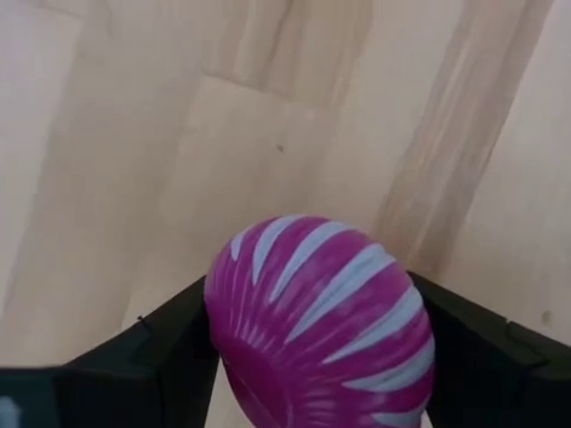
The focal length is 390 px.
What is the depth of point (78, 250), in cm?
13.8
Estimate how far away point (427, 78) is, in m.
0.117
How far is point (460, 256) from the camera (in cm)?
11.7
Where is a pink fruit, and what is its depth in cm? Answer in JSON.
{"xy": [321, 335], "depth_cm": 6.9}
